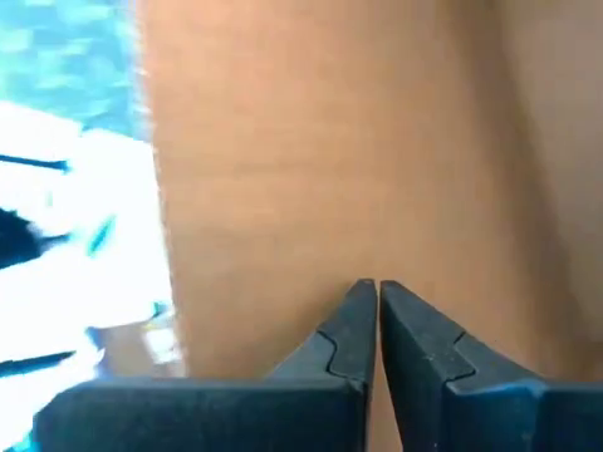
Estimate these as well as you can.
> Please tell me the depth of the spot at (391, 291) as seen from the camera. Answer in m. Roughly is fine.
about 0.10m
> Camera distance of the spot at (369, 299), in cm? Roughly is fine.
about 9cm
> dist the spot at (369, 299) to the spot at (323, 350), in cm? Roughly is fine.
about 3cm
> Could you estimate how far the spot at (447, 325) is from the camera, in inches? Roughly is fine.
about 3in
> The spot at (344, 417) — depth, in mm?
about 34mm
